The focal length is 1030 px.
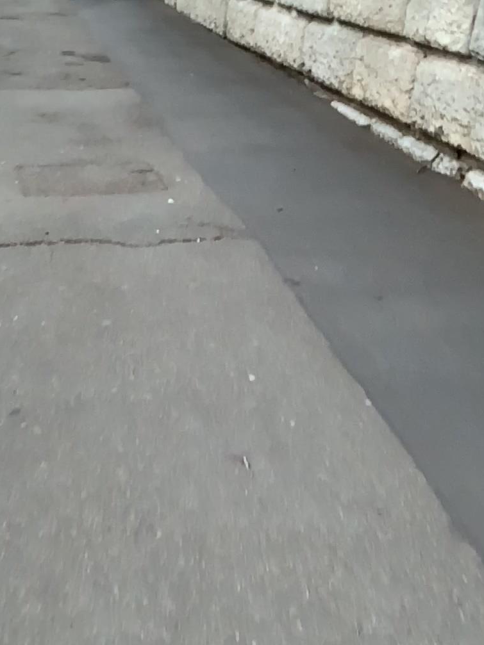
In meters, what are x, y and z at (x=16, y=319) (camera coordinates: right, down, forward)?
(-0.78, -0.01, 3.52)

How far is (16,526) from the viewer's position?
8.06 ft

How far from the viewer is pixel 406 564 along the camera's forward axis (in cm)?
237

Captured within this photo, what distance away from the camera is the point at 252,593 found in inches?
89.1

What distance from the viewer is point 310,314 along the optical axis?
3.67m

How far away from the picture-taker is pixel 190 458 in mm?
2769

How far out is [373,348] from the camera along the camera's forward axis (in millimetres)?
3433

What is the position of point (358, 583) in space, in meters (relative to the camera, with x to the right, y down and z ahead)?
(0.26, 0.57, 2.30)

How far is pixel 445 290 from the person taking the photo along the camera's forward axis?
3.90 metres

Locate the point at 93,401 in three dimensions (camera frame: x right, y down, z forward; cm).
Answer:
(-44, 23, 304)

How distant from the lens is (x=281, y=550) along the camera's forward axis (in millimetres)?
2405

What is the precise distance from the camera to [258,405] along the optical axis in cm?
305
